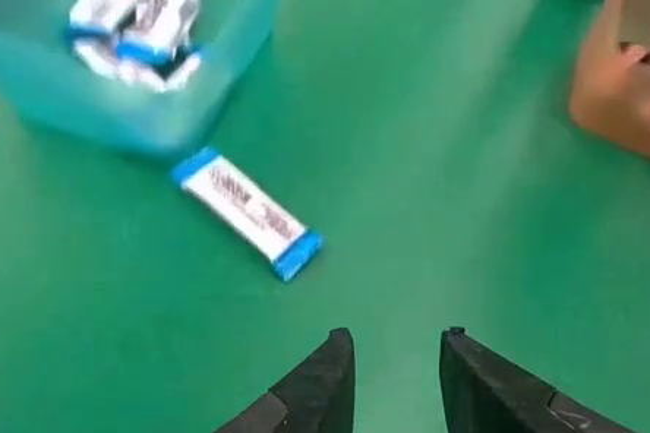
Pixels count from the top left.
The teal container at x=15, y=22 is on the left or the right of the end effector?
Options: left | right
left
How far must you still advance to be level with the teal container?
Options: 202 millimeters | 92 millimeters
202 millimeters
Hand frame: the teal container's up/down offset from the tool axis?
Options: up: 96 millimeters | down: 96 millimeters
up: 96 millimeters
